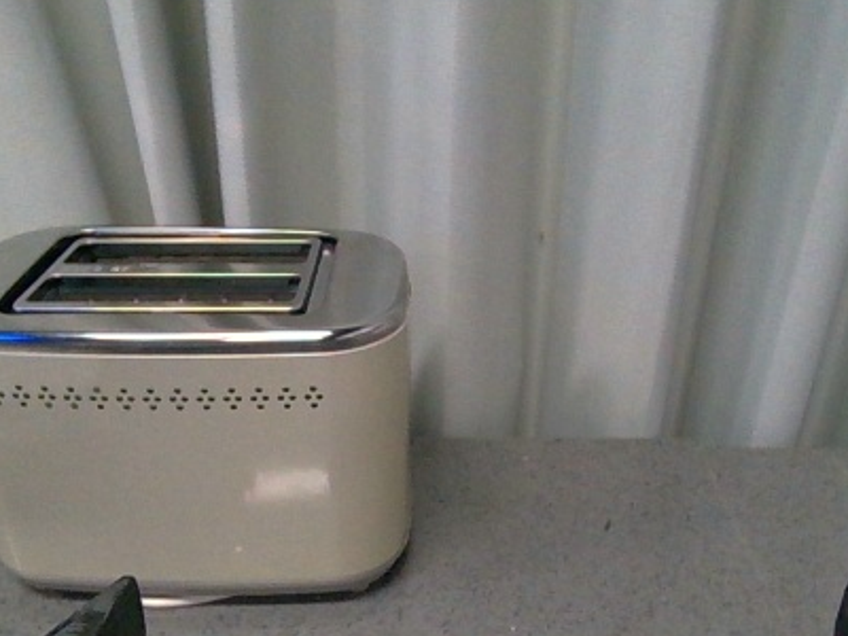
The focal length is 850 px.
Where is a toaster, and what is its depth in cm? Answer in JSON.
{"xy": [179, 399], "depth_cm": 41.6}
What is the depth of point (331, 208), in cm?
61.1
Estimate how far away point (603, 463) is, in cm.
63.0
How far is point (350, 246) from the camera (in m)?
0.501
